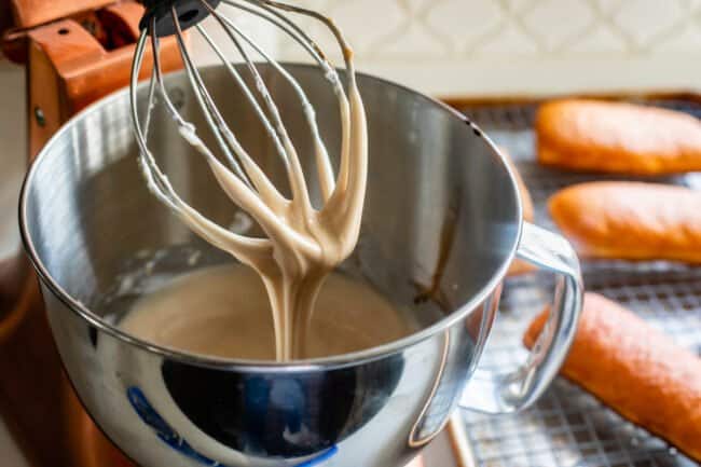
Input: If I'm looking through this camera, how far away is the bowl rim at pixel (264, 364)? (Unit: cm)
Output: 52.5 centimetres.
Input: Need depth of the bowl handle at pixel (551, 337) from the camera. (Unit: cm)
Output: 68.0 centimetres.
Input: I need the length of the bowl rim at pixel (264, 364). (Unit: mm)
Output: 195 millimetres.
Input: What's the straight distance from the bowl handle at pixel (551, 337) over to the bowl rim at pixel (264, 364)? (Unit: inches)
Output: 8.2 inches.
